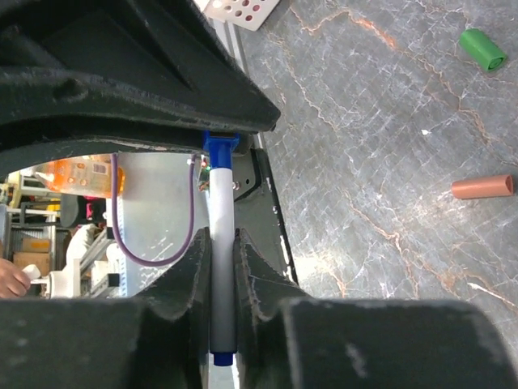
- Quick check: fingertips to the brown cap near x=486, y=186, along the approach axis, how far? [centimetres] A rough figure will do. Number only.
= 6
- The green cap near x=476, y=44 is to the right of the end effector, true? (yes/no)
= Yes
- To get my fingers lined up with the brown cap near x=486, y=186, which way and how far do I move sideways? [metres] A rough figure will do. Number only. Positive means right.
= +0.16
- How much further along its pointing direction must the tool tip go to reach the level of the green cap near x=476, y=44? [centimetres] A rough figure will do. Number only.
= 14
